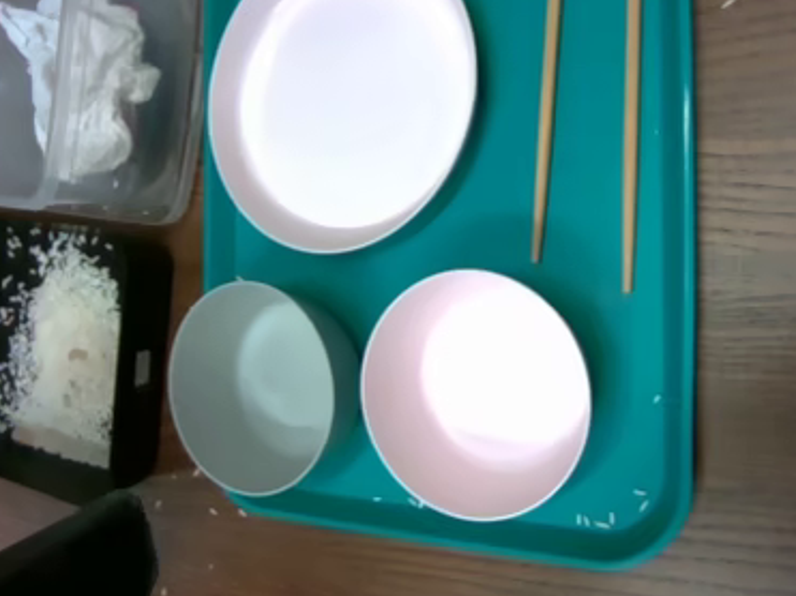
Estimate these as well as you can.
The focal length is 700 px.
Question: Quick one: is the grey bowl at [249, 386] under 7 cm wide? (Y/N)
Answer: N.

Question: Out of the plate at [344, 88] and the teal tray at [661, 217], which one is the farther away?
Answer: The plate.

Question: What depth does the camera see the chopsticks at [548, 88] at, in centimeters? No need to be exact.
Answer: 36 cm.

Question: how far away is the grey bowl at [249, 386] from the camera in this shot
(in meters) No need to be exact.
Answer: 0.43 m.

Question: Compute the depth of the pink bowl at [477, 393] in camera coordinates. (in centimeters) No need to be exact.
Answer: 37 cm.

